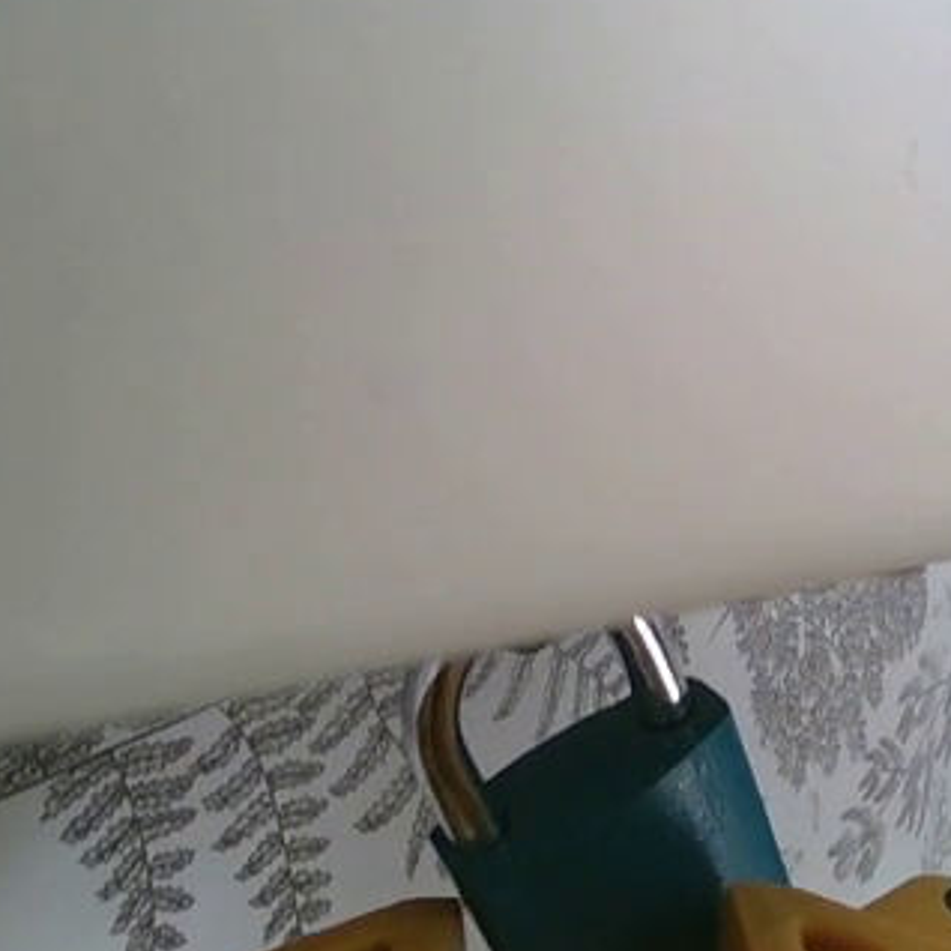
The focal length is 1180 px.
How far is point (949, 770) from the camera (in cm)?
31.7
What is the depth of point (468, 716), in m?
0.15
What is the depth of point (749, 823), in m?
0.09
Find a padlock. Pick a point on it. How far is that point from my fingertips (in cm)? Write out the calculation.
Where the fingertips would meet: pixel (594, 944), depth ≈ 9.3 cm
Padlock: pixel (593, 856), depth ≈ 8.5 cm
Ahead = object depth − fingertip depth = 8.5 − 9.3 = -0.8 cm
Right of the fingertips ≈ 0.0 cm
Down from the fingertips ≈ -0.9 cm
Straight-line distance = √(ahead² + right² + down²) = √((-0.8)² + 0.0² + (-0.9)²) = 1.2 cm
